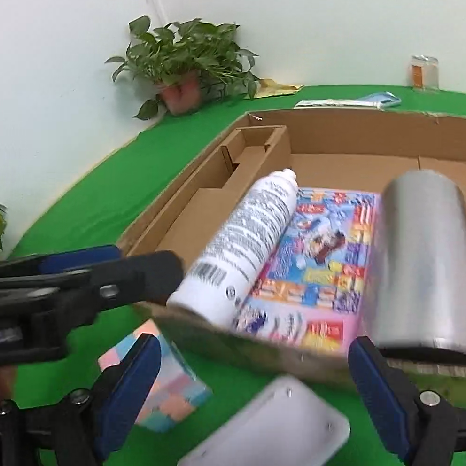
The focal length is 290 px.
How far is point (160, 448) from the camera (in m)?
0.180
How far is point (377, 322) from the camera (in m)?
0.145
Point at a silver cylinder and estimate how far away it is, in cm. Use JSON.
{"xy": [424, 314], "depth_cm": 12.2}
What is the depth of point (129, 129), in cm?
85.9
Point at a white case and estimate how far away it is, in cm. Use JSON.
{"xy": [273, 445], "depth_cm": 14.9}
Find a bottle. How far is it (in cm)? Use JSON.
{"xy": [221, 277], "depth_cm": 19.4}
